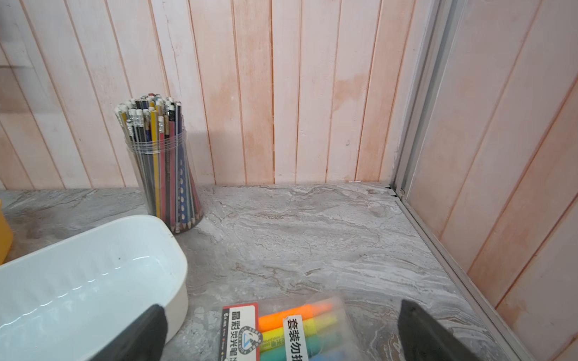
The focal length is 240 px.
(1) Roughly how far is pixel (32, 262) from the empty white container seen at (48, 304) in the actual scene?
Solution: 5.3 centimetres
(2) Compute the norm of the vector from pixel (65, 114) to pixel (238, 199).
Solution: 39.1 centimetres
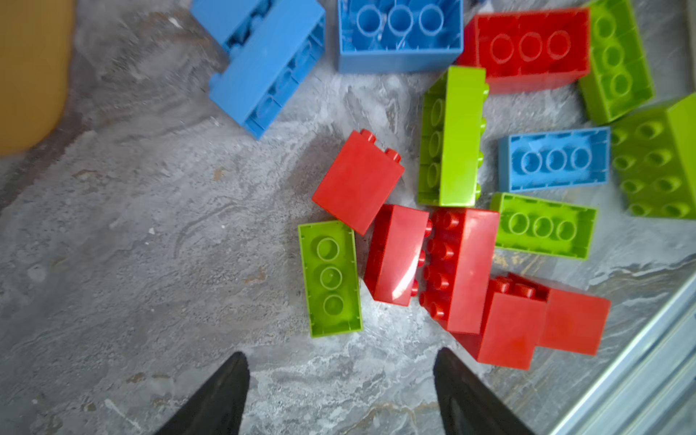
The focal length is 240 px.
(3) Roughly how far is the lime green brick seen at (331, 278) from pixel (157, 39) in the actual scene?
Solution: 16.1 centimetres
(4) Compute the norm of the vector from pixel (81, 366) to pixel (550, 335).
Solution: 28.2 centimetres
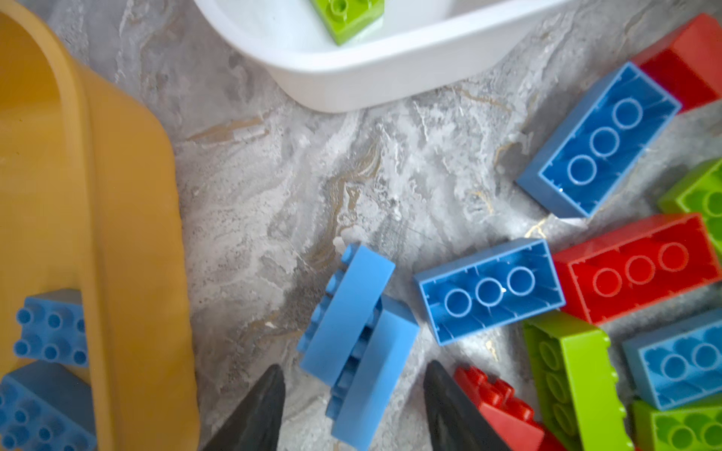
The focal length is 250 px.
(5) Roughly how far is the yellow tub seen at (117, 235) from the desk seen at (273, 187) in the actual scene?
Solution: 7.4 centimetres
(6) Compute the norm of the vector from pixel (464, 90) to pixel (606, 395).
Solution: 15.7 centimetres
